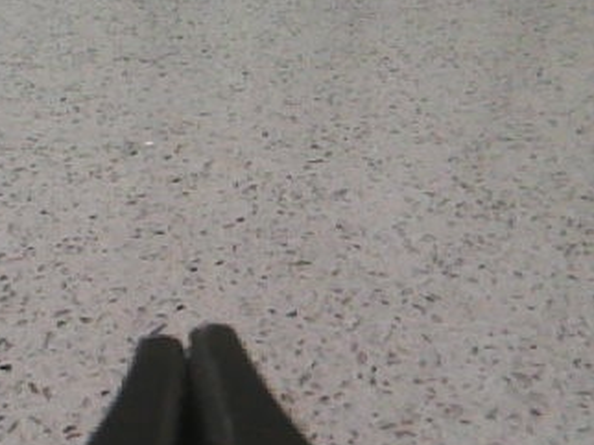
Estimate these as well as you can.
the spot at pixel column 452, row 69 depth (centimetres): 33
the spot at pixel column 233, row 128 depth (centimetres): 28
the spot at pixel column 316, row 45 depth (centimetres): 34
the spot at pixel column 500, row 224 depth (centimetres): 25
